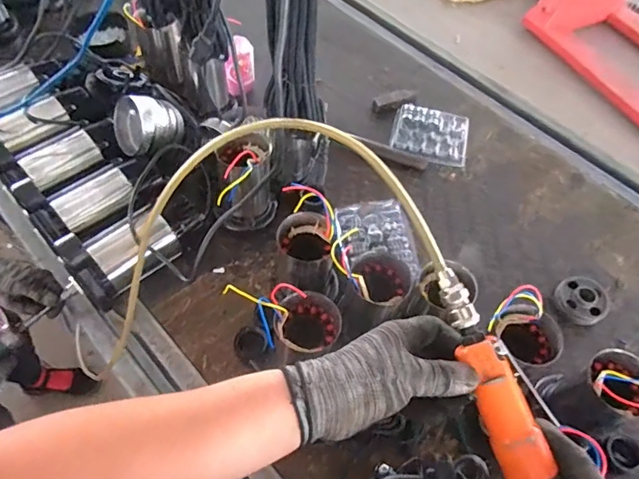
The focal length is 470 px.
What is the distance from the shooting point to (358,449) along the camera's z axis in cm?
70.4

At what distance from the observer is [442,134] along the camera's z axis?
1091mm

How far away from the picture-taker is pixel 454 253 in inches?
36.58

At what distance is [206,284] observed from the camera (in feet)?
2.792

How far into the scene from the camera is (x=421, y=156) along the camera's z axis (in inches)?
41.76

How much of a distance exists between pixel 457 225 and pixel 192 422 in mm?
761

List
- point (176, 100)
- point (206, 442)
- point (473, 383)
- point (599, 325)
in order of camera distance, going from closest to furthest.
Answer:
point (206, 442) → point (473, 383) → point (599, 325) → point (176, 100)

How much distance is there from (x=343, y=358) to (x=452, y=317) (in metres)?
0.102

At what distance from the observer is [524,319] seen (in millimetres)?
680

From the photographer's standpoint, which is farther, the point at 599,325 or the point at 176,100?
the point at 176,100

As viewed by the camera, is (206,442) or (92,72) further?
(92,72)

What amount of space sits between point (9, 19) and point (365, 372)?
1.233m

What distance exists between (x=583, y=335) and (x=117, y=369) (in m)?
0.805

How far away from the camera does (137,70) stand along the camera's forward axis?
108.3cm

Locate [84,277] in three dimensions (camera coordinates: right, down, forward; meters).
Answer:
(-0.356, 0.060, 0.710)

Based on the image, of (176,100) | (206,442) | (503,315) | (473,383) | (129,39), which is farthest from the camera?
(129,39)

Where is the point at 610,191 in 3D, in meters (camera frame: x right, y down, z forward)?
(0.628, -0.100, 1.039)

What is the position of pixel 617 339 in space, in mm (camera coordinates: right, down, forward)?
(537, 183, 846)

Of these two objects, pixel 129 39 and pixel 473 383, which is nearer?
pixel 473 383

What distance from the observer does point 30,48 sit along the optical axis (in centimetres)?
105.0

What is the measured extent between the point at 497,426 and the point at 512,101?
3.448ft

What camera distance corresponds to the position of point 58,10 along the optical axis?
3.869 feet

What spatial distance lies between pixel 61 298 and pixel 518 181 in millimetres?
935
